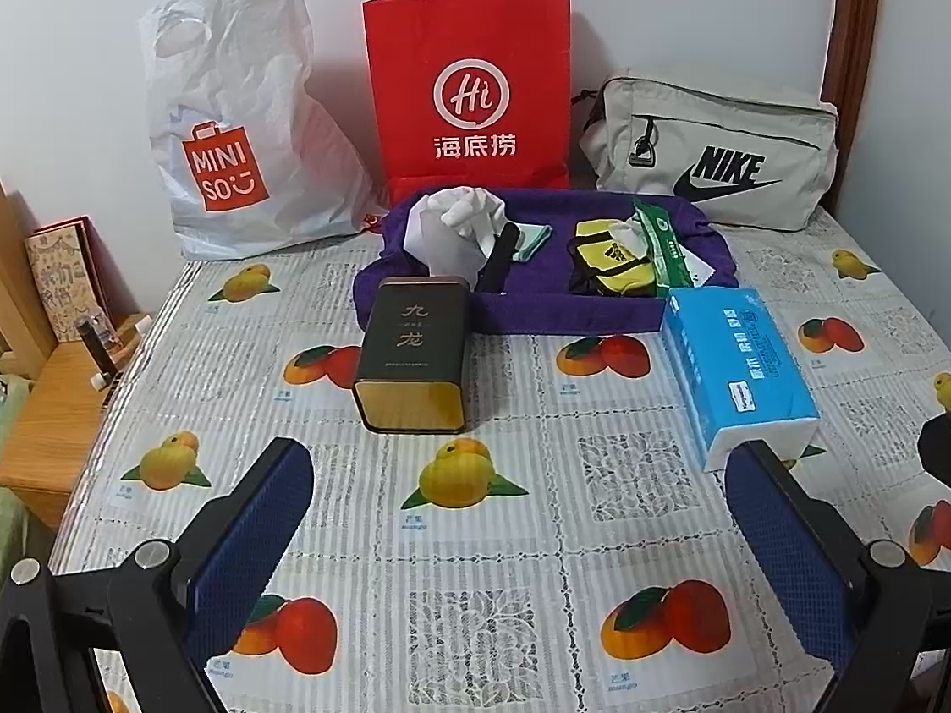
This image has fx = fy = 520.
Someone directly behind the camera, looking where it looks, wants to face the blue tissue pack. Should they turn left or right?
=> Right
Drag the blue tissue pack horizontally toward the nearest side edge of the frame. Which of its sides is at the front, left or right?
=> Right
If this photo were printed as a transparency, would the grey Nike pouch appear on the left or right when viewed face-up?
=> Right
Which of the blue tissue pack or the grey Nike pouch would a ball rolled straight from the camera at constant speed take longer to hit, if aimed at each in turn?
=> The grey Nike pouch
